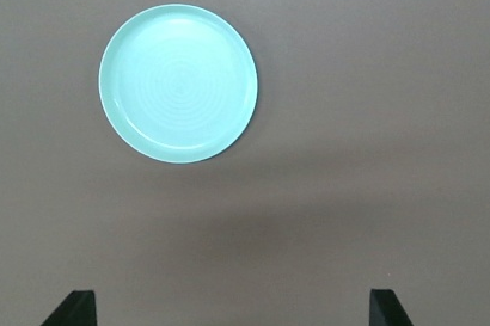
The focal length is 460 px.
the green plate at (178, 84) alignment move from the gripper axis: Left: 9.0 centimeters, up: 7.7 centimeters
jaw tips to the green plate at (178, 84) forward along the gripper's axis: 39.4 centimeters
